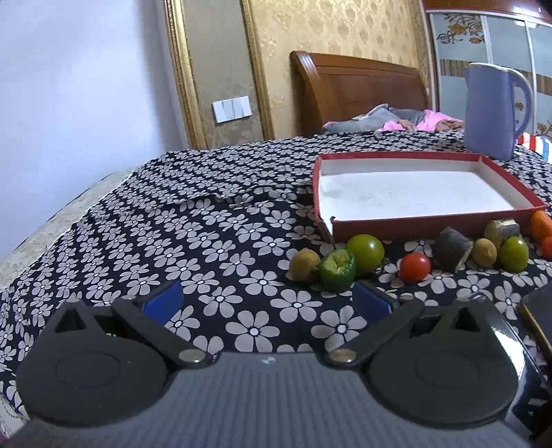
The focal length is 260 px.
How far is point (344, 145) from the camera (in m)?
0.556
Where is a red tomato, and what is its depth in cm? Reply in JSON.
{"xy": [414, 265], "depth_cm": 18.3}
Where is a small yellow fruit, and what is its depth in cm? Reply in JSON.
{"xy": [483, 252], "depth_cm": 17.5}
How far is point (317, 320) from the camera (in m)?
0.167
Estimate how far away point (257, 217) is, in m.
0.316
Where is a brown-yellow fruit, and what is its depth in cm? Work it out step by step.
Pixel: (303, 265)
Edge pixels: (301, 281), (307, 248)
Span in the image = sqrt((307 - 301)^2 + (281 - 248)^2) = 34 px
True span: about 2.8 cm
Distance = focal length * true span / span in the image = 260 * 2.8 / 34 = 21.4 cm
